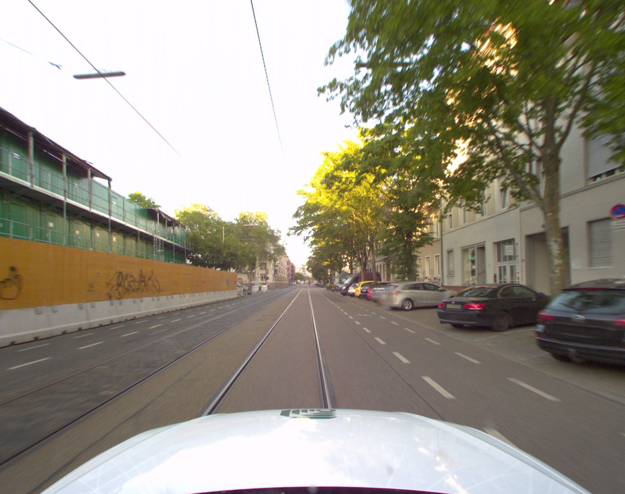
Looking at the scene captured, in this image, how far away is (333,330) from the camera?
1051cm

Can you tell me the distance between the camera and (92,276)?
13.1m

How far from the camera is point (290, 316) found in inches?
597

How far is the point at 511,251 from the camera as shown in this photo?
17454 mm

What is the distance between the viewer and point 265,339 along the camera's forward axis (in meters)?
9.13

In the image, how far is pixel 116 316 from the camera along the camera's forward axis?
1435cm

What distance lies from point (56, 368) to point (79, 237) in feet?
58.1

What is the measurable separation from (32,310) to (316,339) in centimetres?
878

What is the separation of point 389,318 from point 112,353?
1066 cm

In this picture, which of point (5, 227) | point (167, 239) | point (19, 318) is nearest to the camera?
point (19, 318)

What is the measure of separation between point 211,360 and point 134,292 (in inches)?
465

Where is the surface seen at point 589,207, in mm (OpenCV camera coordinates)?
(10397, -1398, 13294)

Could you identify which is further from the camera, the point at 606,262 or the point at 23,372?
the point at 606,262

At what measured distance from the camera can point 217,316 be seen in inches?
641

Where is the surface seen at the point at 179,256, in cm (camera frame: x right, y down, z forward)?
(-1713, 138, 4318)

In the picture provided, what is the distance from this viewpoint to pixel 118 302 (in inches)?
584

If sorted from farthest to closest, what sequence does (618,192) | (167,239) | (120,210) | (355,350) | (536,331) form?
(167,239) → (120,210) → (618,192) → (355,350) → (536,331)

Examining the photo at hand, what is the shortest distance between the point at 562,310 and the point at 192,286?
23.1 meters

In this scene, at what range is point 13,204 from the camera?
1566 centimetres

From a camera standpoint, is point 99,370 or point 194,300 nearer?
point 99,370

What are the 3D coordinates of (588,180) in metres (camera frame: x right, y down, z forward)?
(10.42, -2.41, 13.47)

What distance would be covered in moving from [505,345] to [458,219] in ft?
59.4
